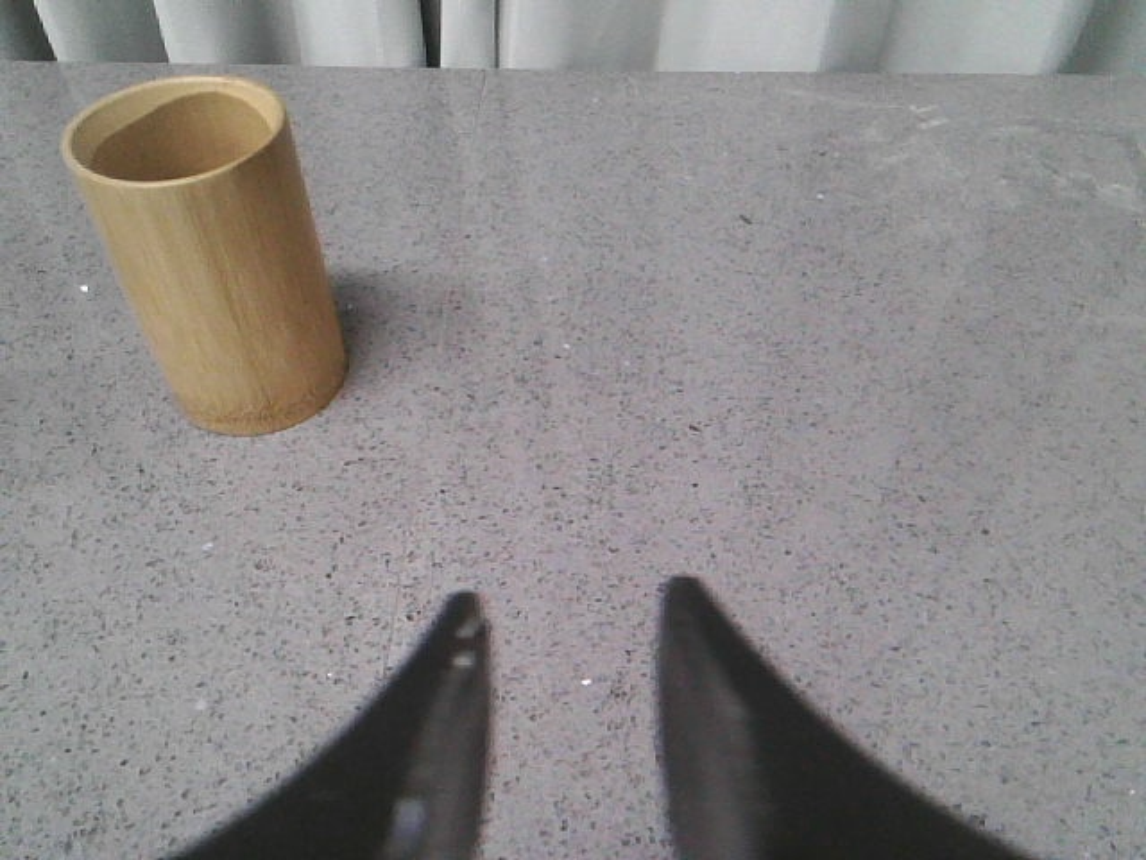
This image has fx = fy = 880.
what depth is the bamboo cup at 35.4 centimeters
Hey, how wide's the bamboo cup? 7.5 centimeters
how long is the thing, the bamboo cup 14.5 centimeters
